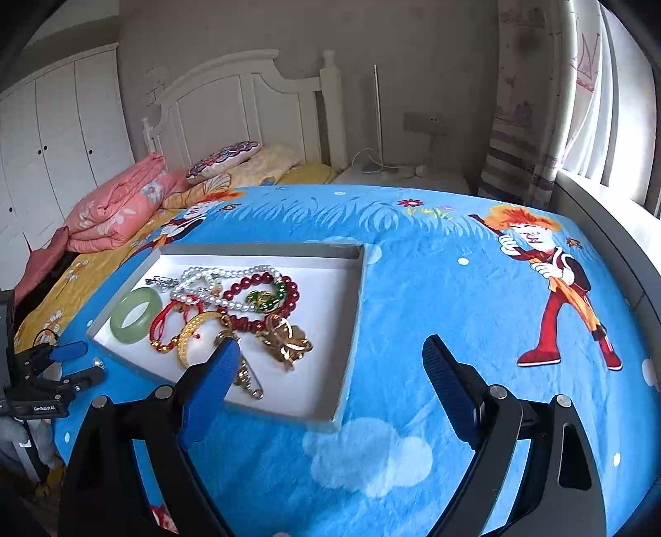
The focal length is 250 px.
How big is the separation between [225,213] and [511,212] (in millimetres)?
507

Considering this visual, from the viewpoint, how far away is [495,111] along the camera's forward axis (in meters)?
0.58

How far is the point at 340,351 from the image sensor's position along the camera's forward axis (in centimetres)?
19.1

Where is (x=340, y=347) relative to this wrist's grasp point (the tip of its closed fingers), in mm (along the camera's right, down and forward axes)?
(5, 21, 64)

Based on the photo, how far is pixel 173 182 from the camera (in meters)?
1.09

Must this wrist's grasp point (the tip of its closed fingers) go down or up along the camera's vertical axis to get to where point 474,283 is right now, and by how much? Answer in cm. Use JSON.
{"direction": "up", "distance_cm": 2.7}

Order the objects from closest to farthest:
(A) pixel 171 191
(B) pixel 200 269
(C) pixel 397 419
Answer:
1. (C) pixel 397 419
2. (B) pixel 200 269
3. (A) pixel 171 191

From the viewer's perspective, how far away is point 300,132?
1070 mm

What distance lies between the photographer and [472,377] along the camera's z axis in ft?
0.25

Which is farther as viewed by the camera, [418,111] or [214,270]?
[418,111]

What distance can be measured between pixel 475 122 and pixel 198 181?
3.996 feet

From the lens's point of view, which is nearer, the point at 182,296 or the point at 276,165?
the point at 182,296

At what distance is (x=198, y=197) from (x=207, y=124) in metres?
0.63

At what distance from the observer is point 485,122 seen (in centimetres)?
77.2

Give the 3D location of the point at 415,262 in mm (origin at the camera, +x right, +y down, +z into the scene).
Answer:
(90, -12, 269)

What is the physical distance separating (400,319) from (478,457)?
0.17 m

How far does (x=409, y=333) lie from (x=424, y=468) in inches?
4.31

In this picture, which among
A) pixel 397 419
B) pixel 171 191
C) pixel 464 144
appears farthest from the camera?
pixel 171 191

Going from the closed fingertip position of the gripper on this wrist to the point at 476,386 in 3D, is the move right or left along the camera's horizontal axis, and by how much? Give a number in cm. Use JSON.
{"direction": "right", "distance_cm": 4.8}

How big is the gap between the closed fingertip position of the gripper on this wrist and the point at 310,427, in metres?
0.06

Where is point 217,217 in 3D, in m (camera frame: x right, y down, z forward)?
(-0.210, -0.103, 0.423)

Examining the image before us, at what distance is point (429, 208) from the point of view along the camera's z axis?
1.192 feet

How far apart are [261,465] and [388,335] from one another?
0.460ft

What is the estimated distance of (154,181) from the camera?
981mm

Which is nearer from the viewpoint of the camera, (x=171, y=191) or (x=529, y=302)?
(x=529, y=302)

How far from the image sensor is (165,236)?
0.40 meters

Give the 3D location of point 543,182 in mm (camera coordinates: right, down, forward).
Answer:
(496, -214, 416)
